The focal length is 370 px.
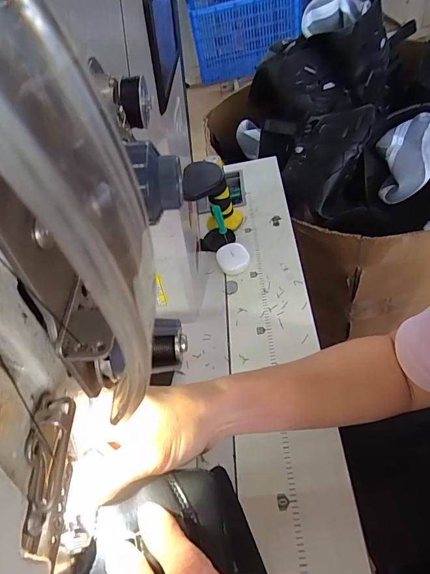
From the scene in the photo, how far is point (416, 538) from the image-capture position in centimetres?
46.3

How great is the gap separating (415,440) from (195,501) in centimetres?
45.3

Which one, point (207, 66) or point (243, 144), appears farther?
point (207, 66)

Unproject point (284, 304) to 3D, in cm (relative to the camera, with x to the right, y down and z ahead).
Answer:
(9.5, 2.5, 51.0)

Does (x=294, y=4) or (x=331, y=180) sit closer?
(x=331, y=180)

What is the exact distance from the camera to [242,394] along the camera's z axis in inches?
10.88

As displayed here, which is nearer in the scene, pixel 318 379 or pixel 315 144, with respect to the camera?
pixel 318 379

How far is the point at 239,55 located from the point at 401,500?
102.33 inches

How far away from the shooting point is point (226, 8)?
7.086ft

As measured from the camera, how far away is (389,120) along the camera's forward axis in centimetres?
78.6

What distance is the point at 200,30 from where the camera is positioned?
2260 mm

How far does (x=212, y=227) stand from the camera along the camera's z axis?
2.090 feet

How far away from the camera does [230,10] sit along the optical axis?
216.7cm

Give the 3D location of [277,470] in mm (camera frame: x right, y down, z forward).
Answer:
(63, 186, 376)

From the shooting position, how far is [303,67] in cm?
83.8

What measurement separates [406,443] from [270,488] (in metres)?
0.28

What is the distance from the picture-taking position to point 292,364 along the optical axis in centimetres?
32.9

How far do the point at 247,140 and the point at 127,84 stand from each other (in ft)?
2.96

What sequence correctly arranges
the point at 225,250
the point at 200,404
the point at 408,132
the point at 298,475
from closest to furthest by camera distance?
the point at 200,404 → the point at 298,475 → the point at 225,250 → the point at 408,132

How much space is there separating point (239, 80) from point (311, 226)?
2284mm

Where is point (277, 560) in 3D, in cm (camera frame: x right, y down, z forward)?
(5.7, 24.7, 33.5)

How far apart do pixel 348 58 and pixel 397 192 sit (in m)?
0.32

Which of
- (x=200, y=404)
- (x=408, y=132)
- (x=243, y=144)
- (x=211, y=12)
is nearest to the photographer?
(x=200, y=404)
